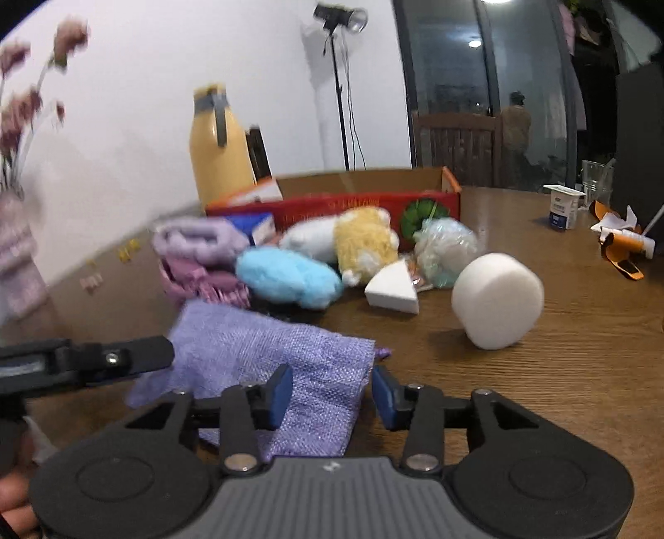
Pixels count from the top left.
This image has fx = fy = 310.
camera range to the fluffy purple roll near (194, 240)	256mm
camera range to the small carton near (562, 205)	361mm
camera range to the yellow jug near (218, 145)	559mm
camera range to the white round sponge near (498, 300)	165mm
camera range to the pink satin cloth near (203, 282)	236mm
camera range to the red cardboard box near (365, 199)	321mm
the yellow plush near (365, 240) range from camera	255mm
